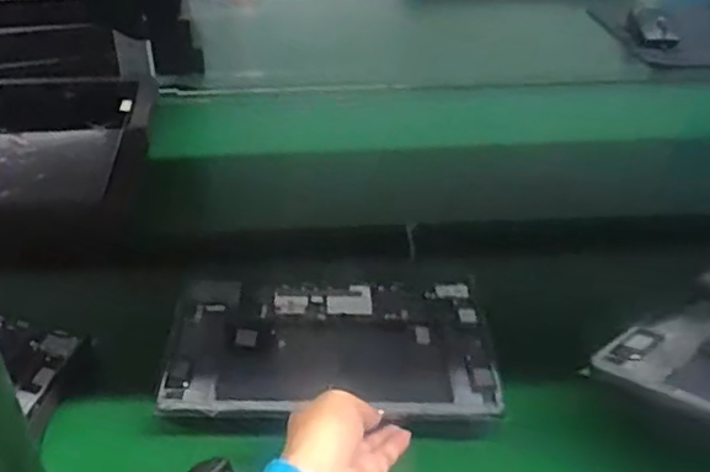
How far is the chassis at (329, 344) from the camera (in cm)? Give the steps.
Endpoints: (165, 355), (495, 357)
Physical size ~ 26.6 cm
Apparent size = sqrt((495 - 165)**2 + (357 - 355)**2) = 330 px
Focal length ~ 740 px
Distance from the camera = focal length * physical size / apparent size = 740 * 26.6 / 330 = 59.6 cm
